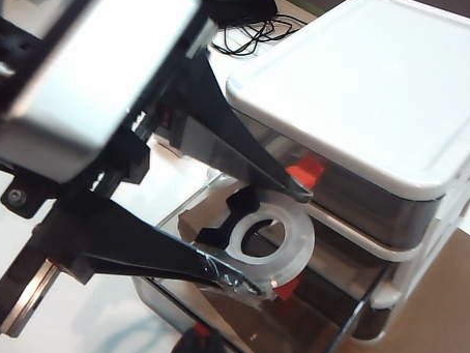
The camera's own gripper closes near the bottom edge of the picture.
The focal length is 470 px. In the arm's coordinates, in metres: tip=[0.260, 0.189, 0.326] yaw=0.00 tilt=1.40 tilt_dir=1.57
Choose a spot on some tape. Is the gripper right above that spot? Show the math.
Tape: pixel (270, 241)
Spot straight below the gripper: below the image
Error right in the image ≈ 0.022 m
Error up in the image ≈ 0.099 m
Image right, in the arm's axes = (cos(yaw), sin(yaw)) = (cos(0.00), sin(0.00)) = (1.000, 0.000)
Image up, in the arm's axes = (-sin(yaw), cos(yaw)) = (0.000, 1.000)
Move = error right · image right + error up · image up = 0.022 · (1.000, 0.000) + 0.099 · (0.000, 1.000) = (0.022, 0.099) m
New position = tip + move = (0.260, 0.189) + (0.022, 0.099) = (0.282, 0.288) m
Length of the move = √(0.022² + 0.099²) = 0.101 m
Lined up (within 0.02 m)? 0.101 ≥ 0.02, so no
